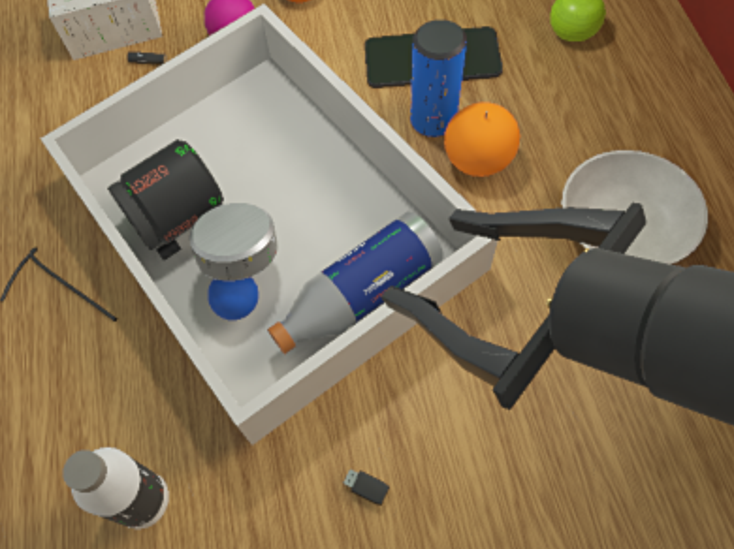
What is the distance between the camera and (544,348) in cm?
35.3

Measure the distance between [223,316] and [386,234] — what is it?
0.182 metres

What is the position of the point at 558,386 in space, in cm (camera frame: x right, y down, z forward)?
(18.0, 10.6, 69.8)

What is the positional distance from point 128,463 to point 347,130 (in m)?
0.440

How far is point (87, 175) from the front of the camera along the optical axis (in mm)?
821

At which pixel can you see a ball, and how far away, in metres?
(232, 298), 0.693 metres

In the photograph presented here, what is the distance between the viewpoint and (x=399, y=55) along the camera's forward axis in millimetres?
875

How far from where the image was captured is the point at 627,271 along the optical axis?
329 millimetres

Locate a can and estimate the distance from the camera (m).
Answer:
(234, 241), 0.684 m

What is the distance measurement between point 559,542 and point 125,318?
47.3 centimetres

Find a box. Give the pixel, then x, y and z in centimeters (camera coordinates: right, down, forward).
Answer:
[104, 8], at (-32.2, -32.7, 85.2)

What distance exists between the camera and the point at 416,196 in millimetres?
768

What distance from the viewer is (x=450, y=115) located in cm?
80.0

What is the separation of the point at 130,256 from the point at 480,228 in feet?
1.301

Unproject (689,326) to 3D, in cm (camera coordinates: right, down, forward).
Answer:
(12.8, 2.0, 29.8)

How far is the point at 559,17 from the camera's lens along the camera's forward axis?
84.8 cm

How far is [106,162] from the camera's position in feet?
2.718
